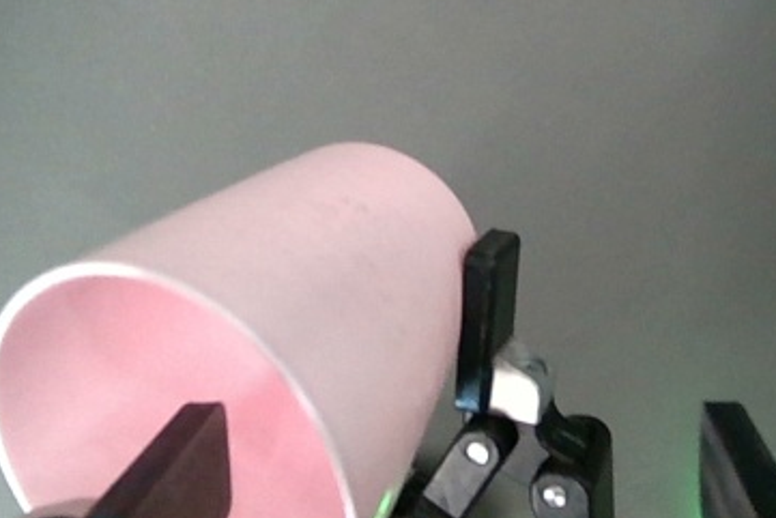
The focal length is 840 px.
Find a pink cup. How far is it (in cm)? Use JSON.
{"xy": [293, 299], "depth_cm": 14.1}
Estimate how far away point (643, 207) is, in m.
0.590
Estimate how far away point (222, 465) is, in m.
0.152
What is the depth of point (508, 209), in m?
0.603
